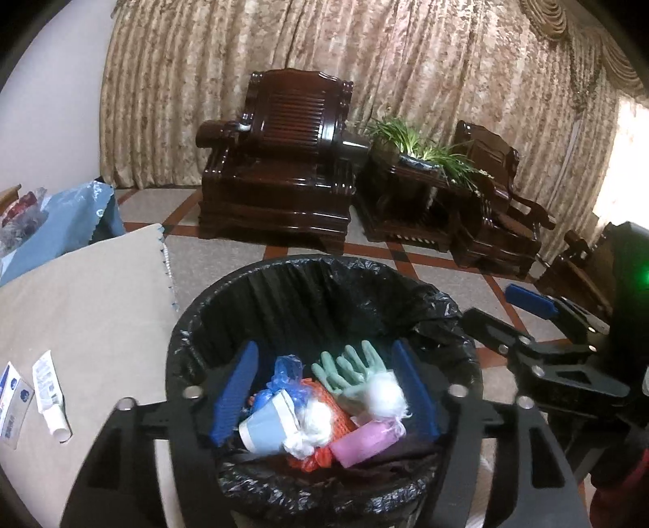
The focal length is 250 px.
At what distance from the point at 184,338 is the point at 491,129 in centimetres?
244.5

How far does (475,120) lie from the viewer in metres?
1.483

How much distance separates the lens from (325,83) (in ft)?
4.229

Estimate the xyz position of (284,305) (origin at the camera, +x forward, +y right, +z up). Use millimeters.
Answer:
(352, -58, -41)

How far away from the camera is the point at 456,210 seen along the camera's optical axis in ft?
4.799

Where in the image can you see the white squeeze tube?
(50,396)

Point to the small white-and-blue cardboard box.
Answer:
[14, 402]

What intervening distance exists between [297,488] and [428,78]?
2.157m

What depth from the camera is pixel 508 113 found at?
1.389 metres

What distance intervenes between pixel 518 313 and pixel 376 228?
42.23 inches

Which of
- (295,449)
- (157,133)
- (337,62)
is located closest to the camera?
(295,449)

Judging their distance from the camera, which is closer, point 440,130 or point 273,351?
point 273,351

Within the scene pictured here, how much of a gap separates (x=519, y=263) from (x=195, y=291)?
205.5cm

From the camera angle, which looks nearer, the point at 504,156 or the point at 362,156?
the point at 362,156

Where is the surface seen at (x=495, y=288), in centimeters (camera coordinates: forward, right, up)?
(137.0, 112.8, -7.9)

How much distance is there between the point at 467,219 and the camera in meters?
1.415

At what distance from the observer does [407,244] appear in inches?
61.48

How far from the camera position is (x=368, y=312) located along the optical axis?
36.6cm

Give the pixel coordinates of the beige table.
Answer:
[89, 309]

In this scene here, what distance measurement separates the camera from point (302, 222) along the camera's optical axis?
3.946 ft

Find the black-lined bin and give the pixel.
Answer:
[284,293]
